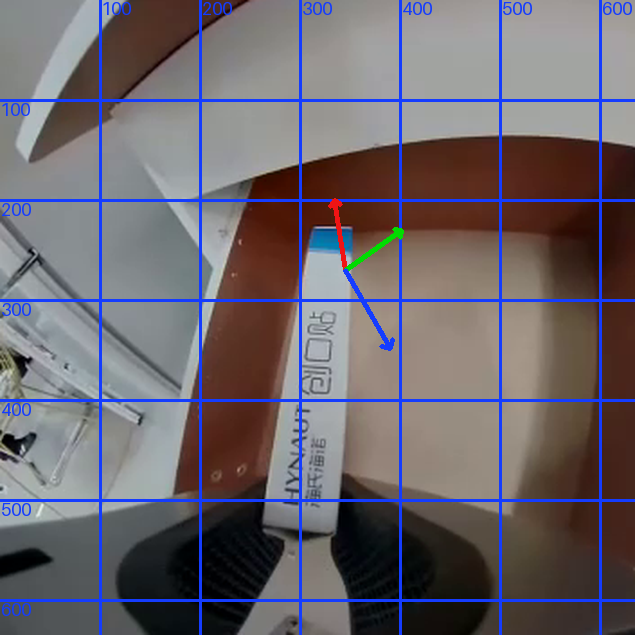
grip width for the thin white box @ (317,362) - 2.3 cm
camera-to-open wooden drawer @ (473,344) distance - 19.3 cm
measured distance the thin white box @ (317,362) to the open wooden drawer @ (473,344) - 15.3 cm
